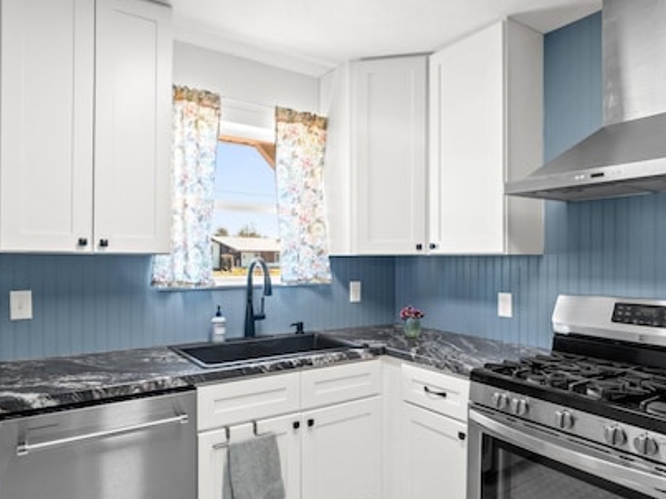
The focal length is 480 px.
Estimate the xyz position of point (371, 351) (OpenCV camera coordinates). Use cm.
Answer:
(19, 51, 238)

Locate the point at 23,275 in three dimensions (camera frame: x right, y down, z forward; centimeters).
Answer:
(-133, 11, 208)

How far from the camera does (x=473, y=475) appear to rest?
6.27ft

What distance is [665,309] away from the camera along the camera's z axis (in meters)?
1.90

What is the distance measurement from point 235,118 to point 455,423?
1949 mm

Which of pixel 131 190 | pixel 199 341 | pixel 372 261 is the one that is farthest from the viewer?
pixel 372 261

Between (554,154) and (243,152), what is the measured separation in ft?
5.53

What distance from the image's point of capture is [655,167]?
1.56 meters

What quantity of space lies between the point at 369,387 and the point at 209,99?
5.57 ft

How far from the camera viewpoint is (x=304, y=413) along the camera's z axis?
7.07 ft

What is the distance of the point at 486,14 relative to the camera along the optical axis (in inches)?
88.2

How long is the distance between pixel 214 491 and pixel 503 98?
215 centimetres

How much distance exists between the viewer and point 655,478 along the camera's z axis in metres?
1.35

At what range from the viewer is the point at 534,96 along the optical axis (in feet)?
7.88

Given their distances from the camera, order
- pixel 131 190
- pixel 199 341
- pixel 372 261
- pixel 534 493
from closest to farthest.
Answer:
1. pixel 534 493
2. pixel 131 190
3. pixel 199 341
4. pixel 372 261

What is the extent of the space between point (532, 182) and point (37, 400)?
1946 millimetres

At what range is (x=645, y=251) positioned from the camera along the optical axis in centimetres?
203

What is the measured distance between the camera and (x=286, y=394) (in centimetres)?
210

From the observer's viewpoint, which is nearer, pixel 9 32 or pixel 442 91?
pixel 9 32

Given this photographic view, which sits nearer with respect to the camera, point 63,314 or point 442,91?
point 63,314

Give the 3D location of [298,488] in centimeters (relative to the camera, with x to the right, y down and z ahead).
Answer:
(-15, 107, 214)

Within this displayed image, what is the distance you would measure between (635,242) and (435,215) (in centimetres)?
94

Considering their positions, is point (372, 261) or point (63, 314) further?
point (372, 261)
